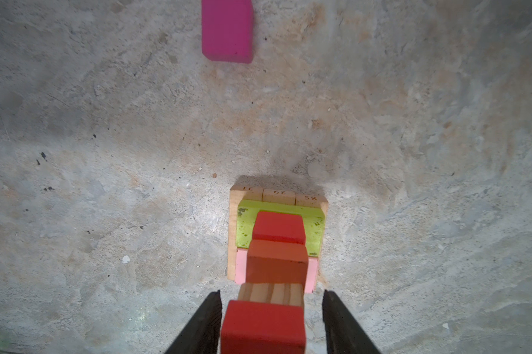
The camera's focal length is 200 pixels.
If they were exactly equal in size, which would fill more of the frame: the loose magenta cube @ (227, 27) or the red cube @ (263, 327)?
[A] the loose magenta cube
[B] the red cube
B
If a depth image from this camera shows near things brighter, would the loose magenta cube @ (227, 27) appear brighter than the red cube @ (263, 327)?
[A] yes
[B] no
B
